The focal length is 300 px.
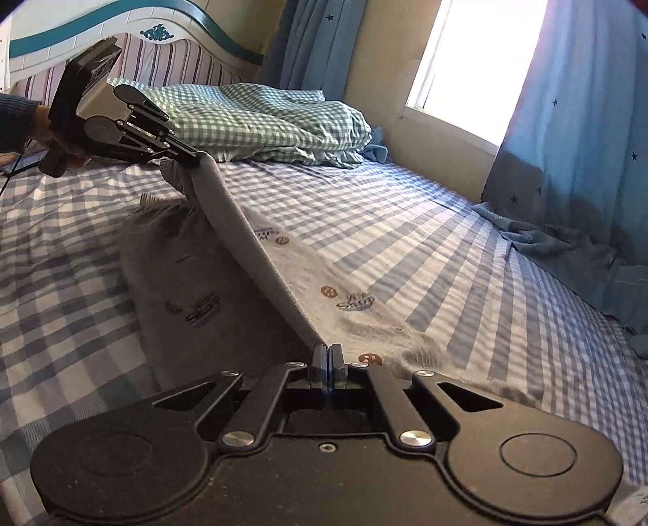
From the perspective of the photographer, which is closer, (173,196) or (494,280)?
(173,196)

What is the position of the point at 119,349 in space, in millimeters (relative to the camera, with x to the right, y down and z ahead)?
(-173, 58, 203)

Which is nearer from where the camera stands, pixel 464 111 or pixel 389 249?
pixel 389 249

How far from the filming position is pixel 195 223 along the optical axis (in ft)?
1.188

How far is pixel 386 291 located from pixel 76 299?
0.370 meters

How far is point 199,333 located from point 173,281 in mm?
79

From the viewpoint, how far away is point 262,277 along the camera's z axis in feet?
0.724

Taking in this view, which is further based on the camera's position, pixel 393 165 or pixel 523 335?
pixel 393 165

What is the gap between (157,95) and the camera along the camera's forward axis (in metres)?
0.594

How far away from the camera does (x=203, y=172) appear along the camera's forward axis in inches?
11.94

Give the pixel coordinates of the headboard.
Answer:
[121,24]

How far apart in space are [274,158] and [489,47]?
1.179 meters

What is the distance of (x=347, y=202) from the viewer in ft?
2.176

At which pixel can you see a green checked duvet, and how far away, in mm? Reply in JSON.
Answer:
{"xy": [263, 121], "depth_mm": 719}

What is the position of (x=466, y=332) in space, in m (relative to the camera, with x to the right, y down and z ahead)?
(0.189, 0.072, 0.379)

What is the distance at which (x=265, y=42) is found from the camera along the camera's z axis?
1.345 meters

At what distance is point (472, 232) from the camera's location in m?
0.794

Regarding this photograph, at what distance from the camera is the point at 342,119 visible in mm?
875

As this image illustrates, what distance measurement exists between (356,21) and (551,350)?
62.61 inches
